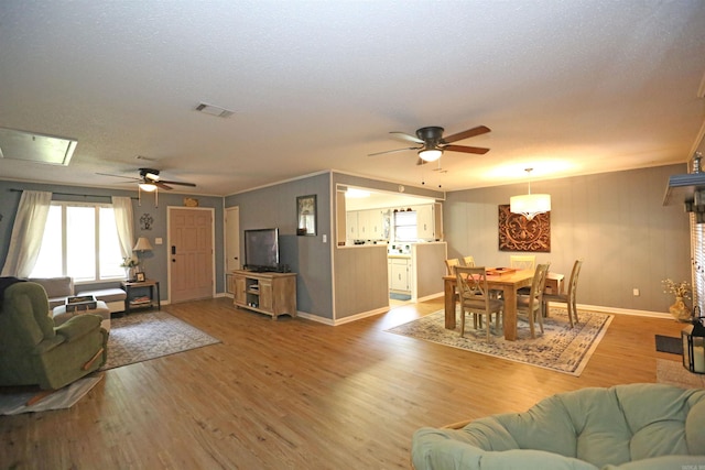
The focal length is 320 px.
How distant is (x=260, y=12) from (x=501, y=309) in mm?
4309

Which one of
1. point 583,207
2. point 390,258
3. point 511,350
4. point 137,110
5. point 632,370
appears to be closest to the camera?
point 137,110

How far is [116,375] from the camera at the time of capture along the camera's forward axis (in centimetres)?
335

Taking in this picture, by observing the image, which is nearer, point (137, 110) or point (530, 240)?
point (137, 110)

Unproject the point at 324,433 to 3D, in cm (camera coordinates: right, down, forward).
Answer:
(-20, 141, 231)

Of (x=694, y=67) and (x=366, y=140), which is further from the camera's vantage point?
(x=366, y=140)

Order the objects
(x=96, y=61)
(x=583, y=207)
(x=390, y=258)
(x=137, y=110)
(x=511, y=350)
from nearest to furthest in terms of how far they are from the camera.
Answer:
(x=96, y=61) → (x=137, y=110) → (x=511, y=350) → (x=583, y=207) → (x=390, y=258)

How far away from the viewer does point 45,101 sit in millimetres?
2490

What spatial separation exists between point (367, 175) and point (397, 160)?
113 cm

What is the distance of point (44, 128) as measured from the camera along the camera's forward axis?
303 cm

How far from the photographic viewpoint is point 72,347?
124 inches

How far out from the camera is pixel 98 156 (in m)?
4.11

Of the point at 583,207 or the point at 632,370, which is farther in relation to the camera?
the point at 583,207

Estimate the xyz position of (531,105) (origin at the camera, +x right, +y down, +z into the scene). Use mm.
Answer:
(1502, -1091, 2721)

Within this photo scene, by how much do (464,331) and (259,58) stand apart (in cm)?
415

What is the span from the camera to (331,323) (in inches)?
202

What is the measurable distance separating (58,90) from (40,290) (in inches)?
70.5

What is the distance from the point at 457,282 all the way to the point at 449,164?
1.79 meters

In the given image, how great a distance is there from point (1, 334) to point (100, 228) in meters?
4.06

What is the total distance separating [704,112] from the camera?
2.96 m

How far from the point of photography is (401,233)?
8.43 meters

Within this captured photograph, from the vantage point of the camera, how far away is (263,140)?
3.57 m

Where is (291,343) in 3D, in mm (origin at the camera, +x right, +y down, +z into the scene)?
(-800, 1427, 4242)
